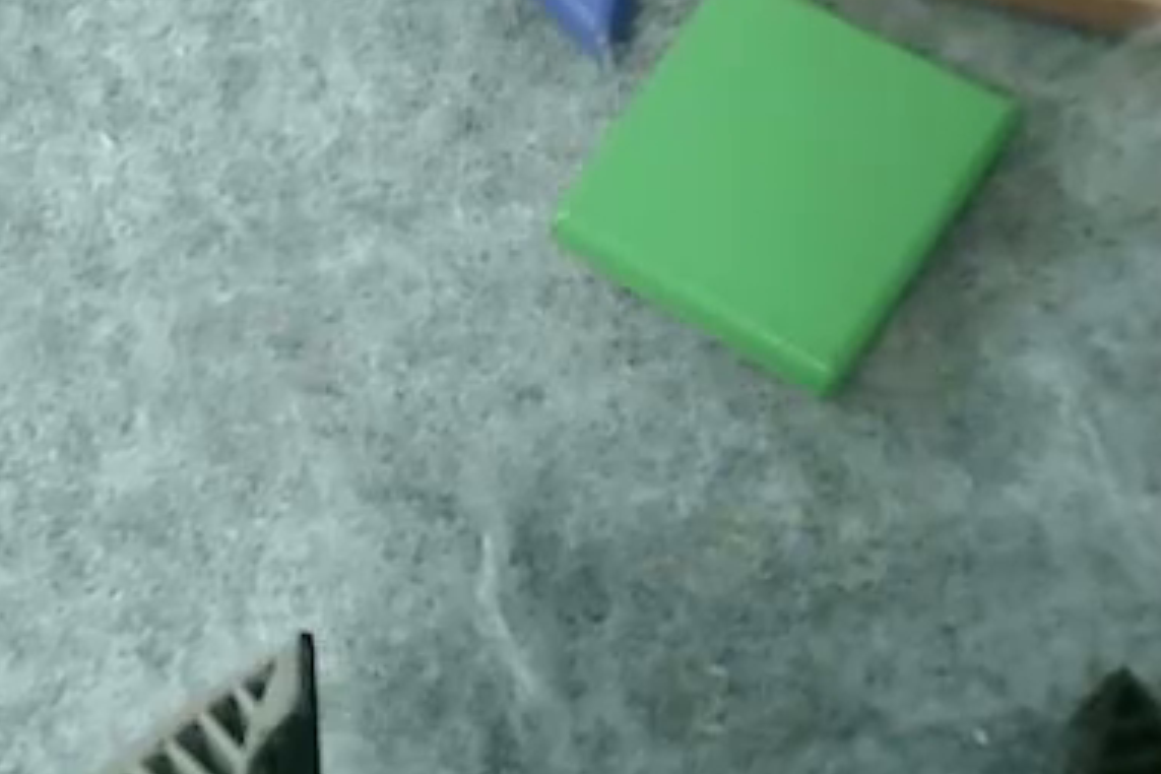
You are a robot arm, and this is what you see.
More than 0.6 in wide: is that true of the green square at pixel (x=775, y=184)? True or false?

true

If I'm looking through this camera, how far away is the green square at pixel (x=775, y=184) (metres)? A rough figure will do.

0.14

